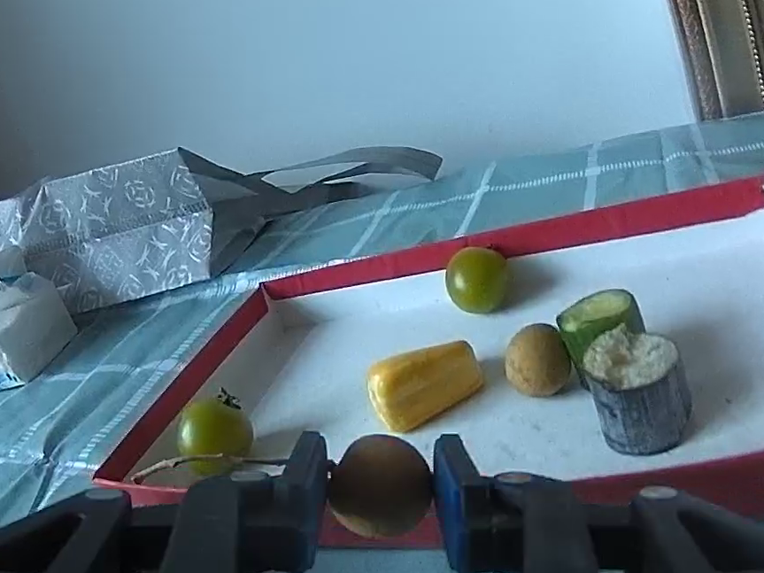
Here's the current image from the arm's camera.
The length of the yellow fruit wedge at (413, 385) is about 2 in.
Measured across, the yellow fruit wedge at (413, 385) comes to 1 in.
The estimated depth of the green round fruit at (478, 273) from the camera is 13 in.
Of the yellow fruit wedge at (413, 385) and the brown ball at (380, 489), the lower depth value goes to the brown ball.
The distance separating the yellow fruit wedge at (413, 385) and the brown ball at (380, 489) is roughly 6 in.
